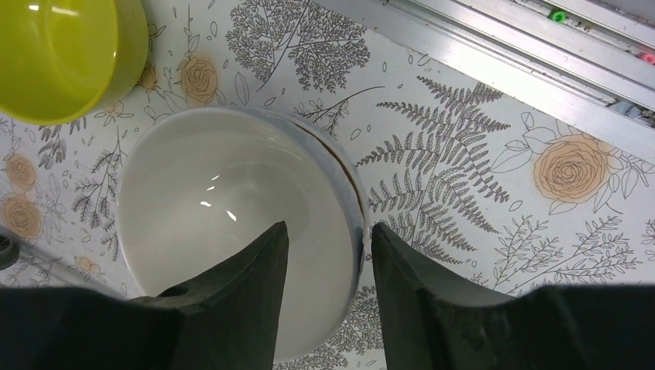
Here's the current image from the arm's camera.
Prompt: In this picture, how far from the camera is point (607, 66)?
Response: 18.7 cm from the camera.

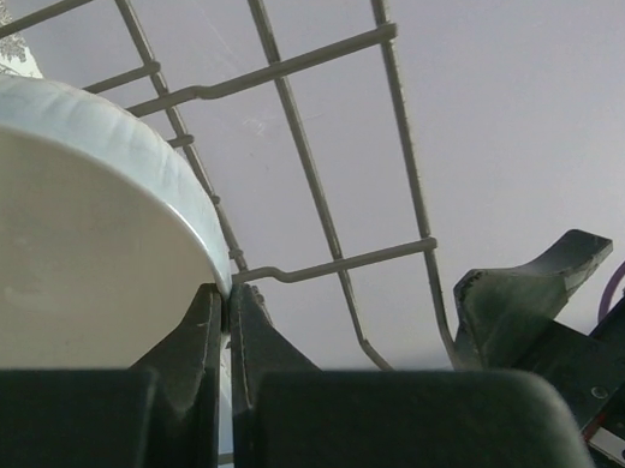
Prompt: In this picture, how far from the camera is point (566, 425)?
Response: 3.6 cm from the camera.

